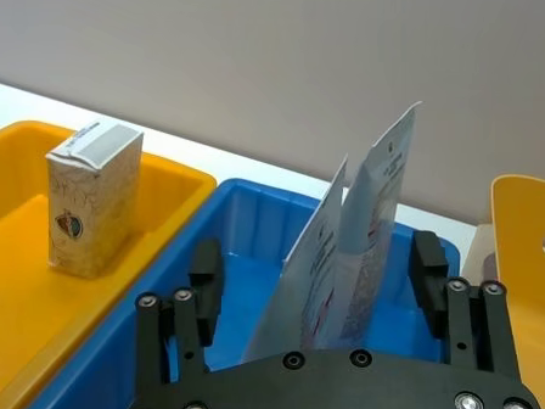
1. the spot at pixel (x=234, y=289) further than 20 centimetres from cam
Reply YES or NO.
YES.
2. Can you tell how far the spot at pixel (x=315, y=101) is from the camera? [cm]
About 47.3 centimetres from the camera.
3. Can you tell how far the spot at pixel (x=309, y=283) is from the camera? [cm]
It's roughly 16.7 centimetres from the lens.
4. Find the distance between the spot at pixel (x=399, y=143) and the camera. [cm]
I'd estimate 23.3 centimetres.
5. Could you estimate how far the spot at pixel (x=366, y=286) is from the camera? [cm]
It's roughly 25.6 centimetres from the lens.
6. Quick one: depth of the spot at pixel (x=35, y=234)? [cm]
Roughly 36.2 centimetres.
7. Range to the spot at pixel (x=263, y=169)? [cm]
Close to 50.5 centimetres.
